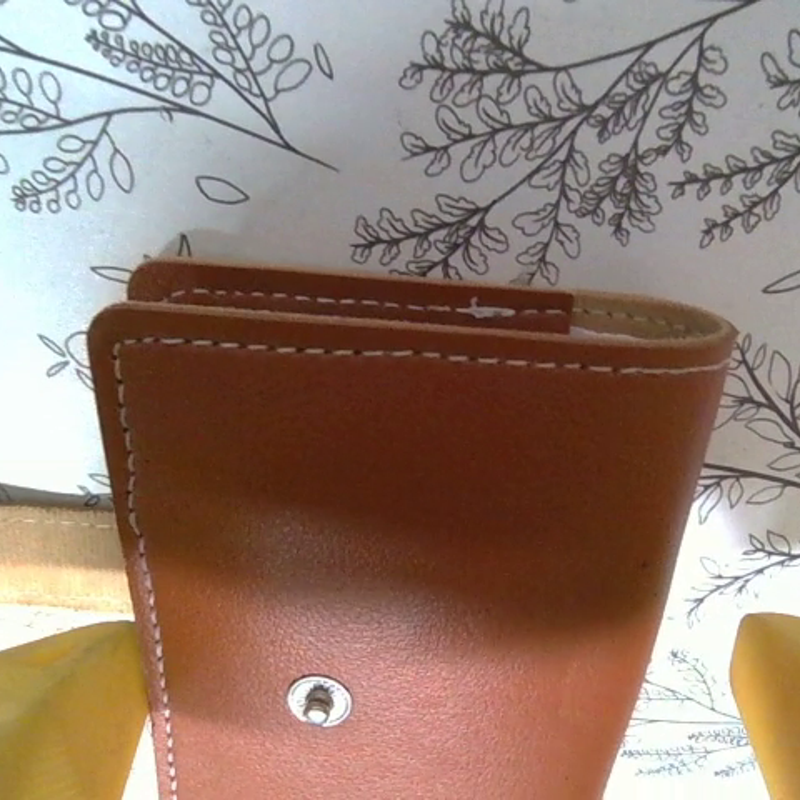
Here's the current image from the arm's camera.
Q: vertical distance from gripper axis to the metal snap stud near [322, 702] (end-effector frame), in cm? Leave out the unit. Use signs: + is down.
A: 0.3
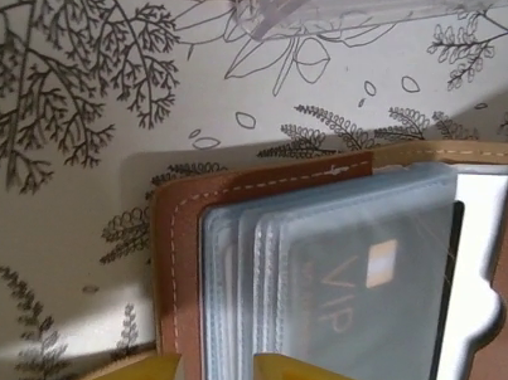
Q: vertical distance from gripper axis to the card holder near [177, 272] (end-effector frame), in cm? Leave out the unit. Count down as positive.
A: -1.2
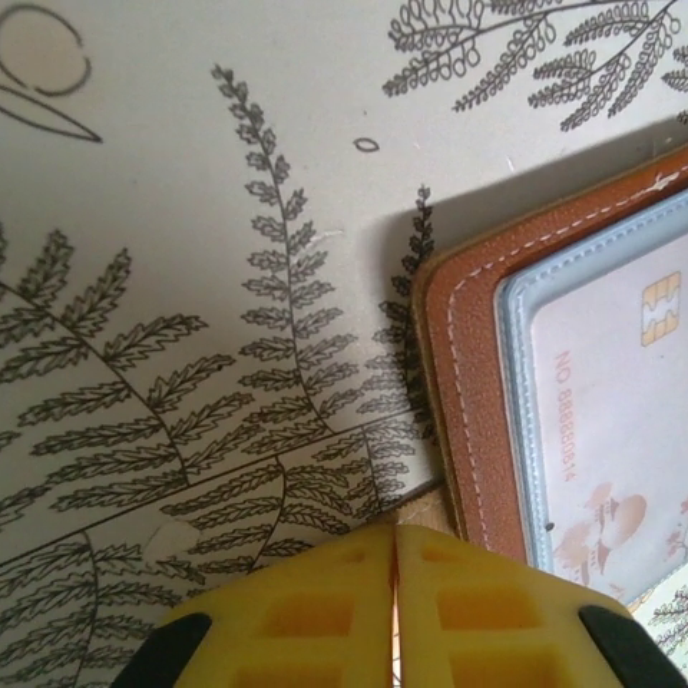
Q: vertical distance from gripper axis to the pale credit card near [644, 394] (end-effector frame), in cm? Leave out the unit. Count down as positive.
A: -2.1
